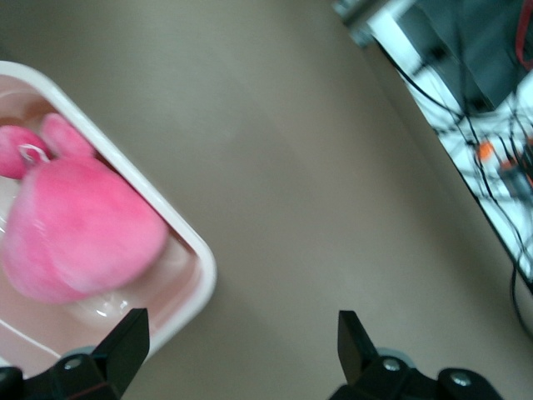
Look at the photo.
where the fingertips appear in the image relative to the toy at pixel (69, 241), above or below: below
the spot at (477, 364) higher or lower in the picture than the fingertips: lower
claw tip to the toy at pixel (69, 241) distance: 24.5 cm
